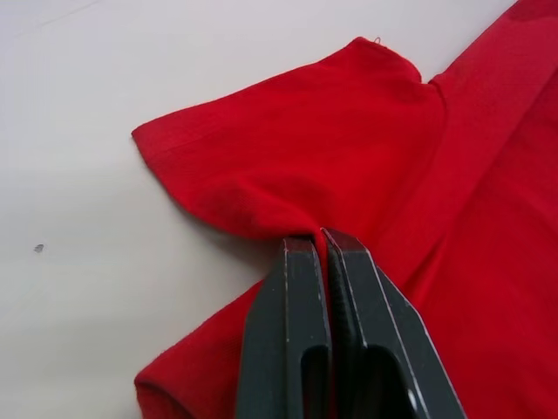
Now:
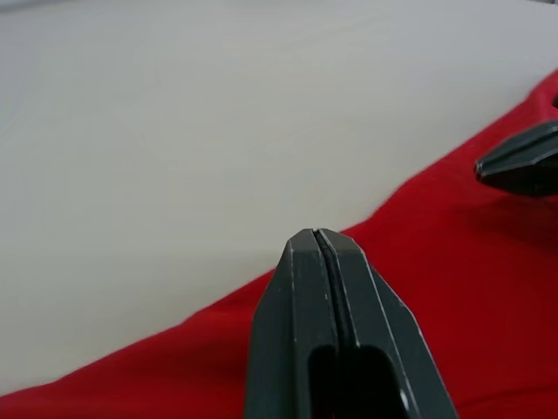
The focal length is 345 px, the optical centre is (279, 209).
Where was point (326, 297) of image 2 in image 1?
on the gripper
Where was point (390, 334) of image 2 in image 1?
on the gripper
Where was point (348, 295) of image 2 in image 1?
on the gripper
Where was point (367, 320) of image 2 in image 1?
on the gripper
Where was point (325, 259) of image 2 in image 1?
on the gripper
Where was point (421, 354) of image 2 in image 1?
on the gripper
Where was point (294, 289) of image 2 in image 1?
on the gripper
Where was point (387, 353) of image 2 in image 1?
on the gripper
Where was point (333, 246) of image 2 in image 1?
on the gripper
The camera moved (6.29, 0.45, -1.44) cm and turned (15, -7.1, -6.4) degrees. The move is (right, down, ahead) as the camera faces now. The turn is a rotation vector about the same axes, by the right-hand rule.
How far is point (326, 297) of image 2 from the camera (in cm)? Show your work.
In image 1: it moves with the camera, so can't triangulate
Depth ≈ 6.3 cm
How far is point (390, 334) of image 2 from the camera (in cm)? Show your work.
In image 1: it moves with the camera, so can't triangulate
Depth ≈ 5.8 cm
